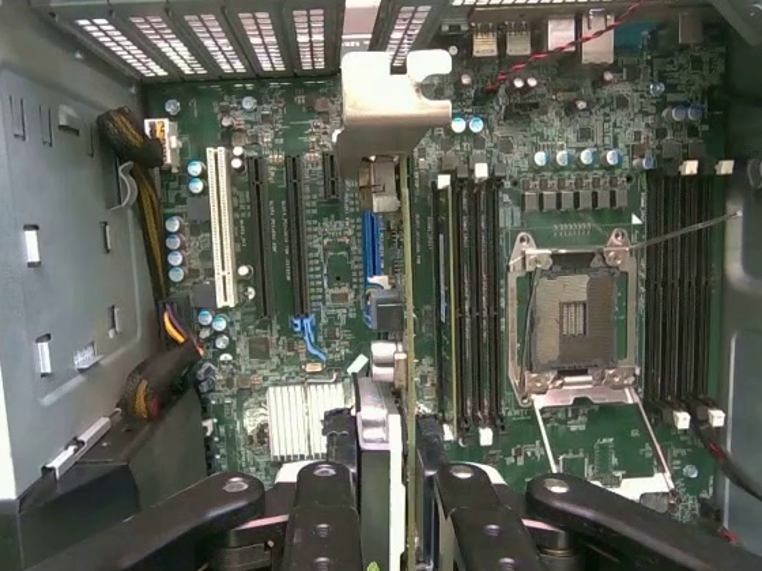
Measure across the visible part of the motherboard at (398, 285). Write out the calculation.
Actual size ≈ 31.6 cm
Edges: (171, 297), (720, 269)
Size in pixels = √((720 - 171)² + (297 - 269)²) = 550 px
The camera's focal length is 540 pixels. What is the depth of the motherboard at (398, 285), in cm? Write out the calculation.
Distance from the camera = focal length · actual size / size in pixels = 540 · 31.6 / 550 = 31.0 cm
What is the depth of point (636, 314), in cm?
31.2
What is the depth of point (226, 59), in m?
0.257
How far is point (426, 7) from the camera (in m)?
0.202
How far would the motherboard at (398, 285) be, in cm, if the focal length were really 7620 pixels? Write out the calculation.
Distance from the camera = focal length · actual size / size in pixels = 7620 · 31.6 / 550 = 437.8 cm
